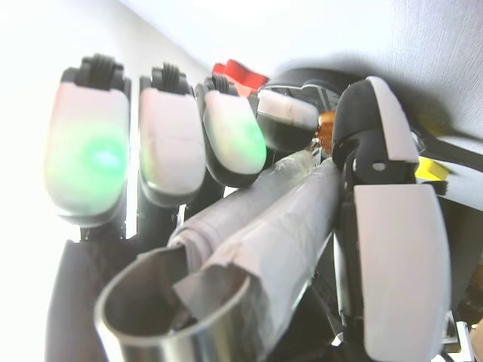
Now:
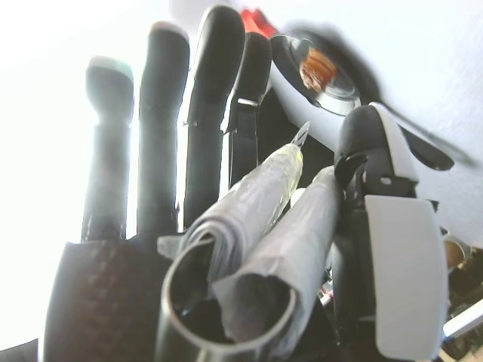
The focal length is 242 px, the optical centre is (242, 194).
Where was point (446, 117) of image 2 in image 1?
out of view
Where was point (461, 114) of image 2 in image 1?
out of view
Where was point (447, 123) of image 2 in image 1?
out of view
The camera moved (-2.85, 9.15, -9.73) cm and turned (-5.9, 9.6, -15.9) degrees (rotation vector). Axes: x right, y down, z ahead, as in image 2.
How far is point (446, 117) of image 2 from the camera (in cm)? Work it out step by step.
In image 1: out of view, so can't triangulate
Estimated depth ≈ 23.1 cm
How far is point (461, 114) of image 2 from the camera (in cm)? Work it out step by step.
In image 1: out of view, so can't triangulate
Estimated depth ≈ 21.2 cm
